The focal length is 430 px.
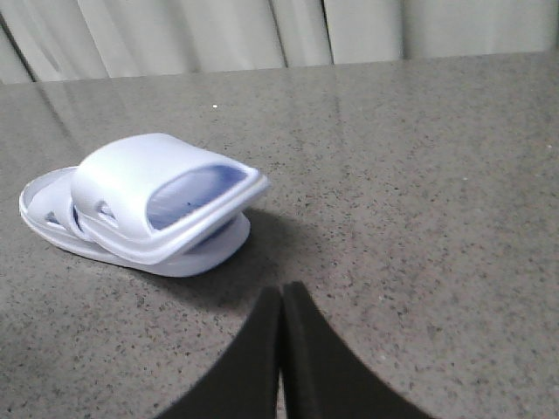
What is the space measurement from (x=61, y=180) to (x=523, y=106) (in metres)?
0.421

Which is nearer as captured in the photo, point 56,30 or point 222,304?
point 222,304

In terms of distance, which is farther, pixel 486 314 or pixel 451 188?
pixel 451 188

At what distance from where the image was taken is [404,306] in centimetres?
25.5

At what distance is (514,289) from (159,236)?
0.692 feet

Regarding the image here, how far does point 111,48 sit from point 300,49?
354 mm

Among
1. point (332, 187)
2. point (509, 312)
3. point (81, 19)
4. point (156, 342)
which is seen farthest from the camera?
point (81, 19)

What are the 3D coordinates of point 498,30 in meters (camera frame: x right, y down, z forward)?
(0.246, -0.194, 0.494)

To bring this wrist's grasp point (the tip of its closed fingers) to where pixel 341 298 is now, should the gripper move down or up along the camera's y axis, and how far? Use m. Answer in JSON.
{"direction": "down", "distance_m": 0.030}

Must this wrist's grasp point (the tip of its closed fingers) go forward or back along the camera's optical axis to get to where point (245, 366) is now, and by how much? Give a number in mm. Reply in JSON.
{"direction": "back", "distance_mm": 42}

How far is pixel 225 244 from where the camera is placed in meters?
0.312

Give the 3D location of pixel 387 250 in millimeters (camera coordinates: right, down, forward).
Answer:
(72, 35, 294)

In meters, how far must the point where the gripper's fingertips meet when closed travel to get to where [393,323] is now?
0.150

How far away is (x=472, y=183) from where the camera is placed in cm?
32.9

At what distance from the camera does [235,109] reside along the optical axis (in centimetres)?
55.3

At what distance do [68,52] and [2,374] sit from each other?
680mm

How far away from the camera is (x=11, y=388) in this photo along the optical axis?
273 mm

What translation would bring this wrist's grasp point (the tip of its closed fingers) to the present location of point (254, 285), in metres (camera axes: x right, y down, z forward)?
(-0.020, 0.027, 0.179)

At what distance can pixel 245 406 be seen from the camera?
63 mm

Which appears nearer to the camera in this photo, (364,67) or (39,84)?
(364,67)

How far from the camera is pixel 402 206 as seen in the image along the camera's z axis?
328mm

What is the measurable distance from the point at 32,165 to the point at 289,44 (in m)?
0.380

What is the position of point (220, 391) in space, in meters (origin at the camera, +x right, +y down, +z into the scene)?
(-0.010, 0.030, 0.068)

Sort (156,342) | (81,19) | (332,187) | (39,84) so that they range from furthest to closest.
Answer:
1. (39,84)
2. (81,19)
3. (332,187)
4. (156,342)

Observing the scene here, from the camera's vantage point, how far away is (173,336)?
276 millimetres

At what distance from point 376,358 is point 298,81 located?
0.424 metres

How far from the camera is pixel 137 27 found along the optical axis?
70.0cm
